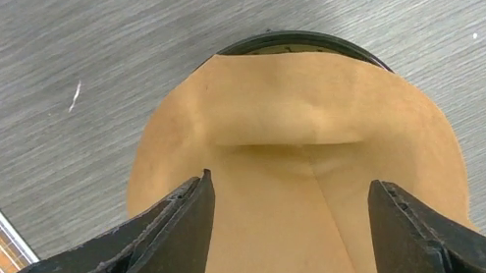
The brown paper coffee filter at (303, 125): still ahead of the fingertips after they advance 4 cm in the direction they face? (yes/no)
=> no
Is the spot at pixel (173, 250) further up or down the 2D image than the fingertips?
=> down
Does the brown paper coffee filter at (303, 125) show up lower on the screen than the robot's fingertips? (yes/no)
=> no
